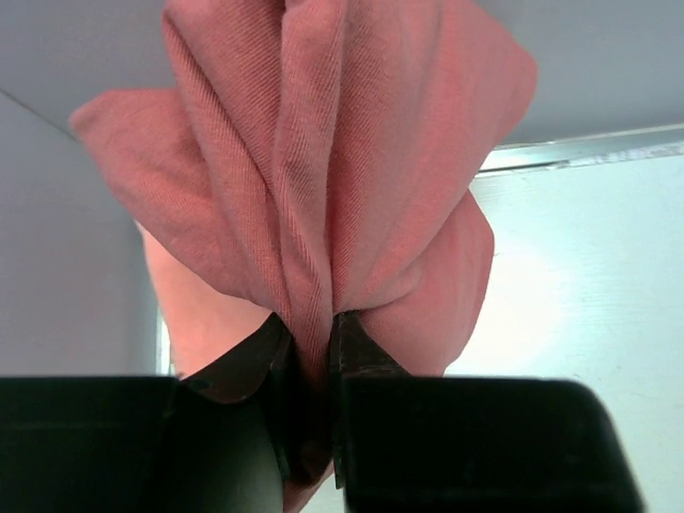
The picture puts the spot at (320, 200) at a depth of 12 centimetres.
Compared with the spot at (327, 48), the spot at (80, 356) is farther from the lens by 27 centimetres.
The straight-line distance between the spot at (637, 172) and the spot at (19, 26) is 52 centimetres.
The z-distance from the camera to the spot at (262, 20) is 10 centimetres.
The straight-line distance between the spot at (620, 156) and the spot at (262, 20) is 44 centimetres.
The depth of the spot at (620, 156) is 42 centimetres.
